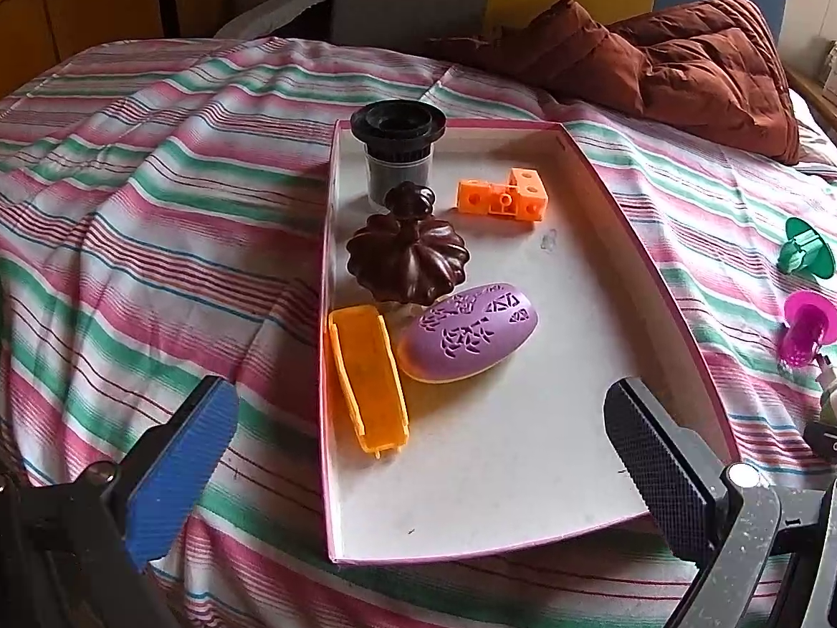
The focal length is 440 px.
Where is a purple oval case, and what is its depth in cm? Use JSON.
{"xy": [473, 329], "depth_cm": 19.9}
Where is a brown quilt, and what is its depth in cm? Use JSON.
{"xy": [700, 67], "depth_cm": 44.5}
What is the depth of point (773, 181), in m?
0.411
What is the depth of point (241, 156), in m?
0.345
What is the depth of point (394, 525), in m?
0.159
